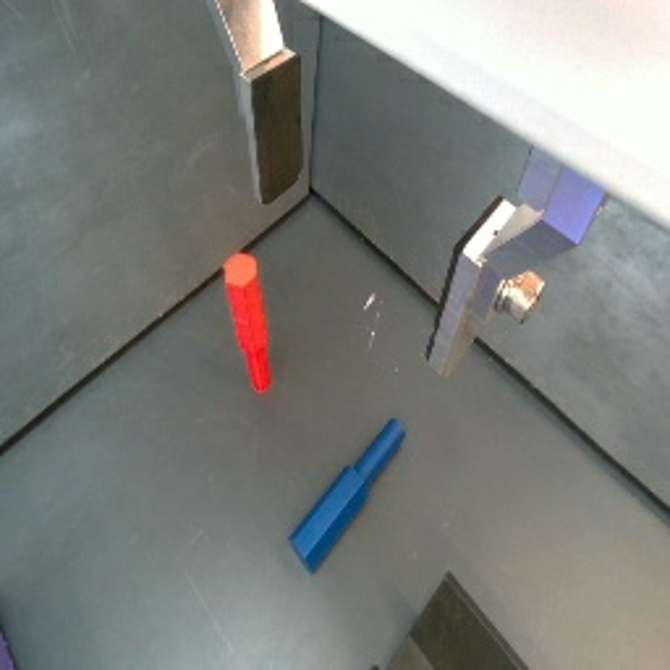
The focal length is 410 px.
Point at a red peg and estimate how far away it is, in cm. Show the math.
Position in the image: (249, 325)
Edge pixels: (237, 252), (260, 391)
Apparent size = sqrt((260 - 237)**2 + (391 - 252)**2) = 141 px
True size ~ 10.0 cm
Distance from the camera = focal length * true size / apparent size = 410 * 10.0 / 141 = 29.1 cm
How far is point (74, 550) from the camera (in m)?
0.277
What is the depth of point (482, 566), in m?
0.273
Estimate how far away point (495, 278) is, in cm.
10.7
